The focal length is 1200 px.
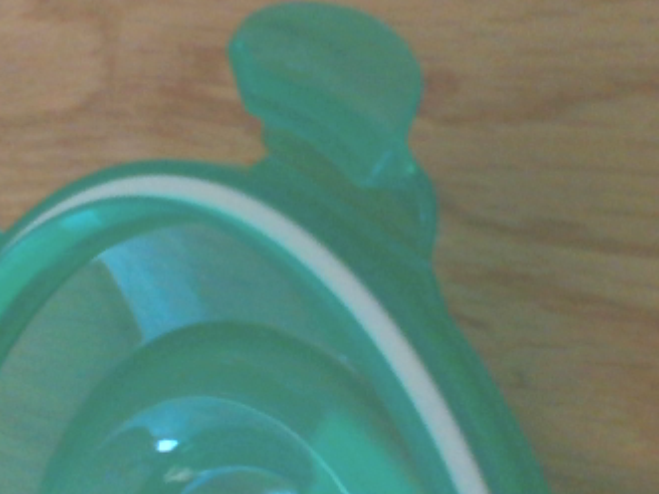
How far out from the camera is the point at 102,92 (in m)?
0.23

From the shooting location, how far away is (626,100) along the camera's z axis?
150 mm

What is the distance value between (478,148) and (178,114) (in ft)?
0.22

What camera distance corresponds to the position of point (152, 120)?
0.711 ft

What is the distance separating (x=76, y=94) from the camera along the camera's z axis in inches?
9.22

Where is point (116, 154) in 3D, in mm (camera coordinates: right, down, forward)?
(-40, -17, 224)

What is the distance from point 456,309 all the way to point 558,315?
0.02m

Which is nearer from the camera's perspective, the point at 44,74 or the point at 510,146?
the point at 510,146

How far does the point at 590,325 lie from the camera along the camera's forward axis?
0.15 meters

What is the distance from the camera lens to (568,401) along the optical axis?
0.15m

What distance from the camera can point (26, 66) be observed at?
0.25 m

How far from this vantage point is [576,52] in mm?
155

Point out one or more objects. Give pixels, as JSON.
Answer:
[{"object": "lid", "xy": [200, 471]}]

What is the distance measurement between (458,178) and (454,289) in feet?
0.05

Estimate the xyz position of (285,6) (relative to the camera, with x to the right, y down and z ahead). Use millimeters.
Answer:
(-7, -38, 190)
